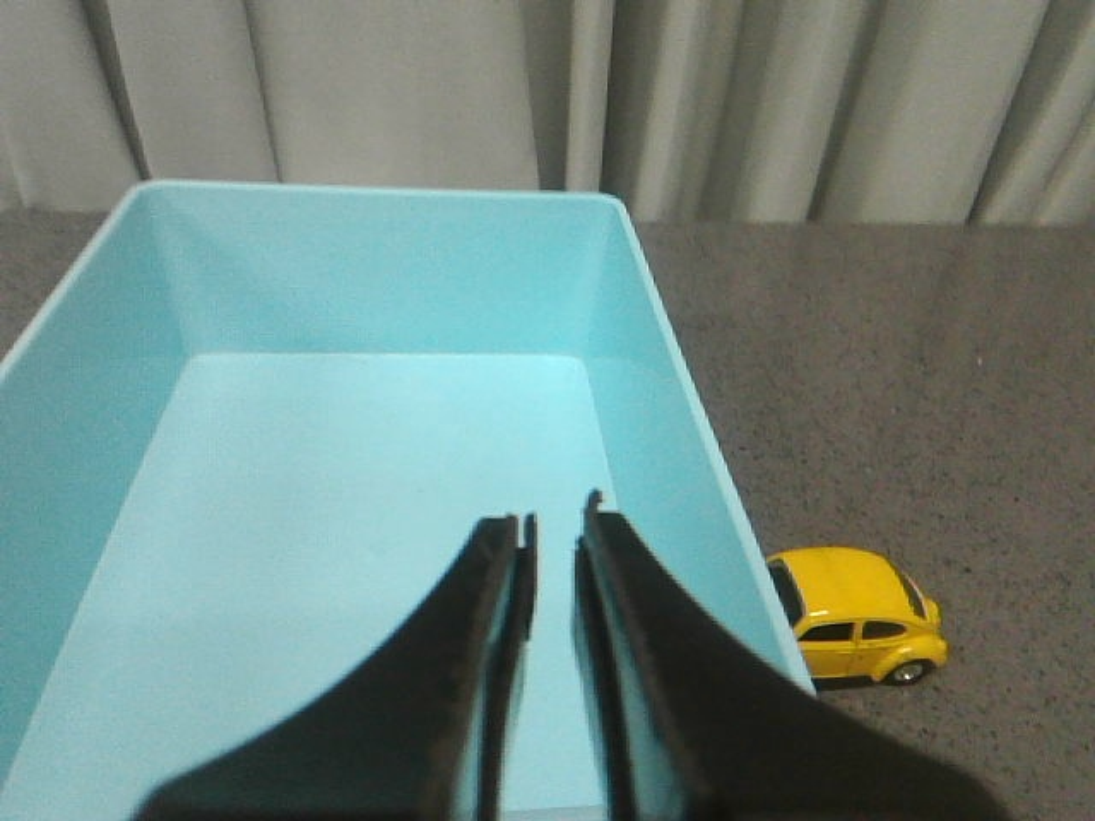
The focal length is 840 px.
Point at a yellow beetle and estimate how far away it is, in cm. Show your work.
Position in the image: (861, 620)
Edge pixels: (858, 549), (858, 676)
Apparent span = 676 − 549 = 127 px
True span ≈ 4.6 cm
Depth = focal length × true span / apparent span = 840 × 4.6 / 127 = 30.4 cm
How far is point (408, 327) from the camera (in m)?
0.46
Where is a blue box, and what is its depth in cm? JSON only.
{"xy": [267, 377], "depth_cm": 44.9}
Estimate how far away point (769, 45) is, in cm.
61.1
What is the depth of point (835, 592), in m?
0.31
